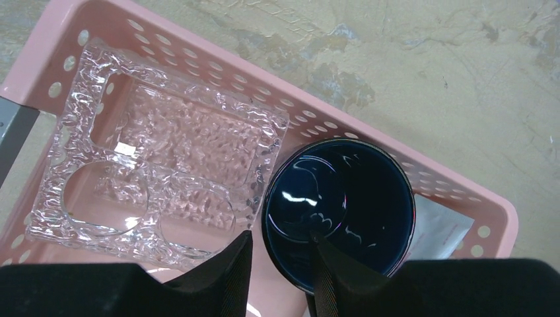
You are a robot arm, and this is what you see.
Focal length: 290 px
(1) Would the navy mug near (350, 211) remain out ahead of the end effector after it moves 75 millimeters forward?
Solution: no
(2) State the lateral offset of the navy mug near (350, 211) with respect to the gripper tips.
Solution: right by 53 millimeters
